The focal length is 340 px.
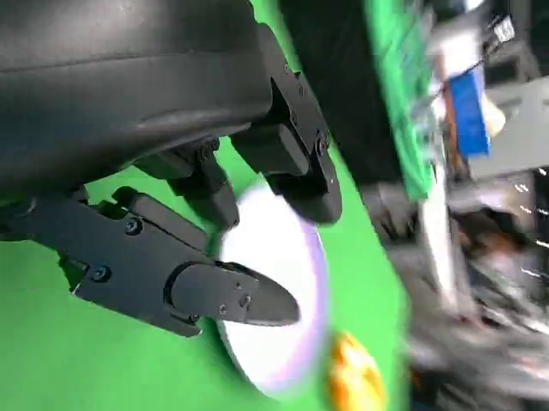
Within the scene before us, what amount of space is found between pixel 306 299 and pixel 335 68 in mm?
637

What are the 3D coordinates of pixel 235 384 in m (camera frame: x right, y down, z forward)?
(-0.038, 0.155, 0.290)

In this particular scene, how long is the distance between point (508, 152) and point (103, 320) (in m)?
1.47

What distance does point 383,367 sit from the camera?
0.66m

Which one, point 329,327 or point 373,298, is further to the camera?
point 373,298

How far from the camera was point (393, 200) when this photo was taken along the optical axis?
42.63 inches

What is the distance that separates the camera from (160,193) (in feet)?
0.84

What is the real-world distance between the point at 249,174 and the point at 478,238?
12.006 feet

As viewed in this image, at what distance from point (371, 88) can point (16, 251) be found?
827 millimetres

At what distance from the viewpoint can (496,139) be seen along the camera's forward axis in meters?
1.32

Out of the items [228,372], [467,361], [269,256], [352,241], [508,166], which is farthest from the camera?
[467,361]

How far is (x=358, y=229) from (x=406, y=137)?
402mm

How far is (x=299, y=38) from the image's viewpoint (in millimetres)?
812

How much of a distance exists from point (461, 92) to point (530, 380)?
2271mm

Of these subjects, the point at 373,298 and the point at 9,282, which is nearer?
the point at 9,282

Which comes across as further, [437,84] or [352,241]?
[437,84]

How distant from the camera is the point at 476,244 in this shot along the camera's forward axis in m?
3.38

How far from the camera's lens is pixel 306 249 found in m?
0.42

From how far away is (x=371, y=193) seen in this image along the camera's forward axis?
109.7cm

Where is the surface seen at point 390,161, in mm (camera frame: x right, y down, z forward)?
(326, -134, 987)

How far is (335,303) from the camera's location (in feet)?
1.67

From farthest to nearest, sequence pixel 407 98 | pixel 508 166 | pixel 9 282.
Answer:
pixel 508 166 → pixel 407 98 → pixel 9 282

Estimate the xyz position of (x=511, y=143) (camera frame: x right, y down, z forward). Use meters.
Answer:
(0.893, -0.245, 1.284)
